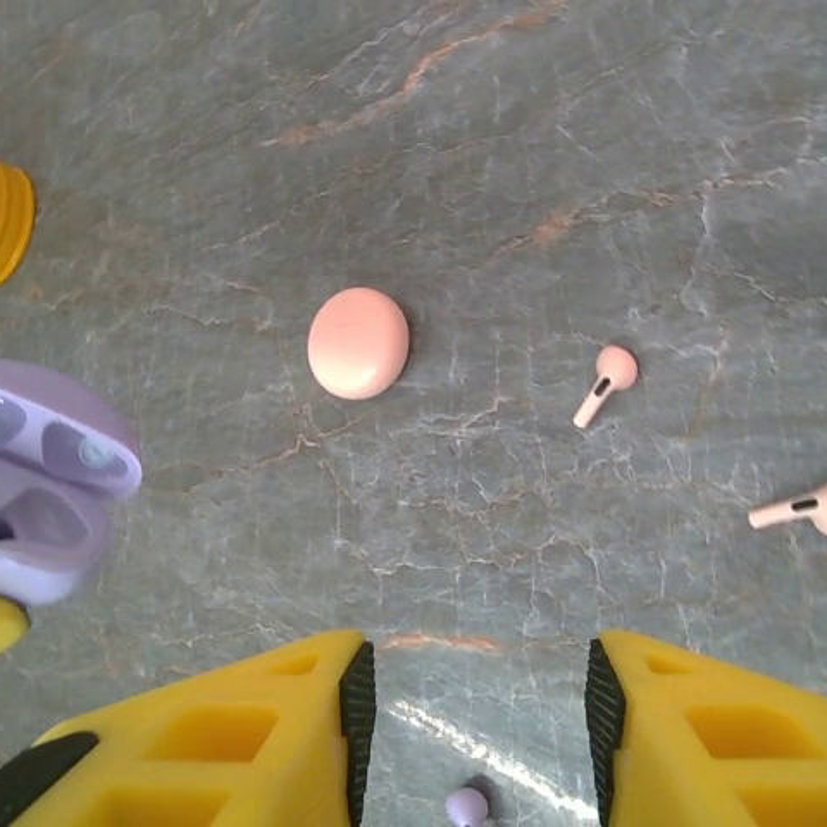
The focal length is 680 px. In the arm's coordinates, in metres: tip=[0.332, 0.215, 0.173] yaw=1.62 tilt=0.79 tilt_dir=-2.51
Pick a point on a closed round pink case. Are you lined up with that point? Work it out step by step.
Closed round pink case: pixel (359, 341)
Going straight down, the gripper lands at: (707, 584)
Error right in the image ≈ -0.132 m
Error up in the image ≈ 0.098 m
Image right, in the arm's axes = (cos(yaw), sin(yaw)) = (cos(1.62), sin(1.62)) = (-0.049, 0.999)
Image up, in the arm's axes = (-sin(yaw), cos(yaw)) = (-0.999, -0.049)
Move = error right × image right + error up × image up = -0.132 × (-0.049, 0.999) + 0.098 × (-0.999, -0.049) = (-0.091, -0.137) m
Goal = tip + move = (0.332, 0.215) + (-0.091, -0.137) = (0.241, 0.078) m
Length of the move = √((-0.091)² + (-0.137)²) = 0.164 m
Lined up (within 0.02 m)? 0.164 ≥ 0.02, so no
